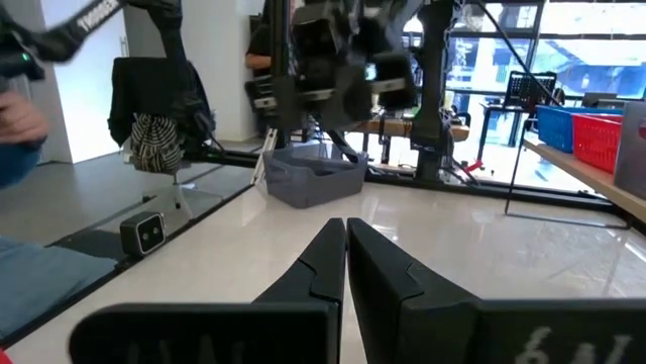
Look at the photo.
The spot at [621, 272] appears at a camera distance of 454 millimeters.
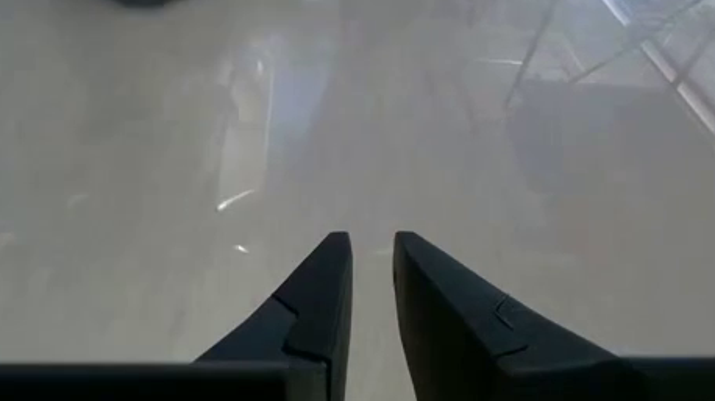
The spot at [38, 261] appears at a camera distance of 199 millimeters.
